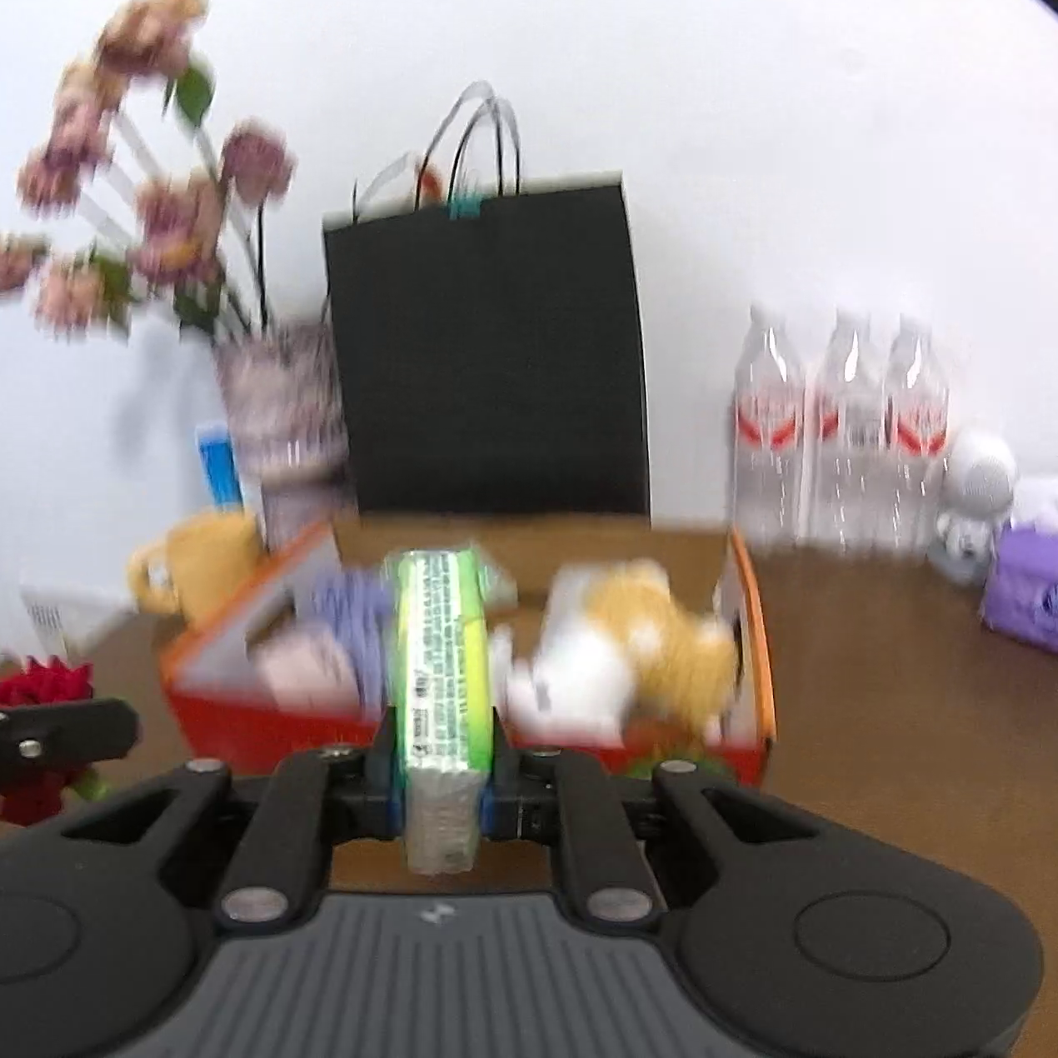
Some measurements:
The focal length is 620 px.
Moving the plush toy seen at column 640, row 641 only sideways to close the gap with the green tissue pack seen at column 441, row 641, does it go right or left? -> Left
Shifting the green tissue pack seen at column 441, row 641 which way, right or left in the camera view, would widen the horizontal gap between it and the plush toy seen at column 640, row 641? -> Left
